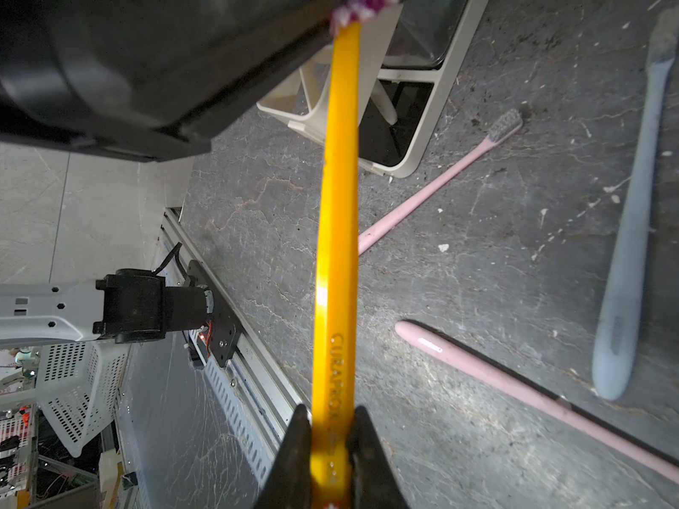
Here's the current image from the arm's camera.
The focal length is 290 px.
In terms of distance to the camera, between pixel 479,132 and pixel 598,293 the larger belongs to pixel 479,132.
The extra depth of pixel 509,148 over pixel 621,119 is 1.4 inches.
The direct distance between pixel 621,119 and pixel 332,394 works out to 8.3 inches.
